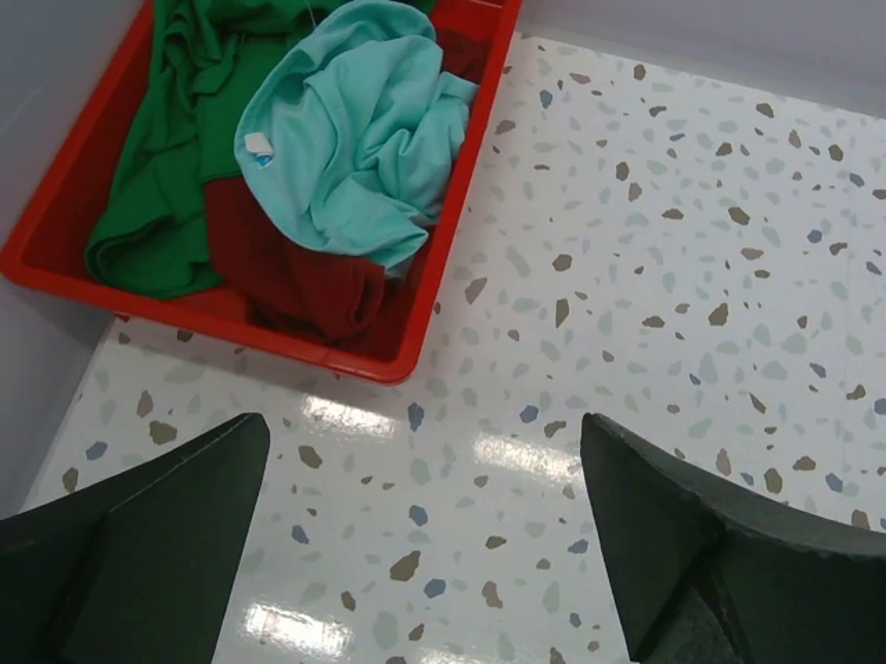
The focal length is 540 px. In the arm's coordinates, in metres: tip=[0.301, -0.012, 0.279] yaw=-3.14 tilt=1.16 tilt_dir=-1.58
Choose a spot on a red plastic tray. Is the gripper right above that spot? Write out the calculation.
Red plastic tray: pixel (42, 256)
Going straight down, the gripper lands at: (425, 483)
Gap right in the picture ≈ -0.271 m
Gap up in the picture ≈ 0.148 m
Picture right, in the arm's axes = (cos(yaw), sin(yaw)) = (cos(-3.14), sin(-3.14)) = (-1.000, -0.002)
Picture up, in the arm's axes = (-sin(yaw), cos(yaw)) = (0.002, -1.000)
Move = gap right × picture right + gap up × picture up = -0.271 × (-1.000, -0.002) + 0.148 × (0.002, -1.000) = (0.271, -0.147) m
Goal = tip + move = (0.301, -0.012) + (0.271, -0.147) = (0.572, -0.159) m
Distance to move = √(0.271² + (-0.147)²) = 0.308 m
Lined up (within 0.02 m)? 0.308 ≥ 0.02, so no
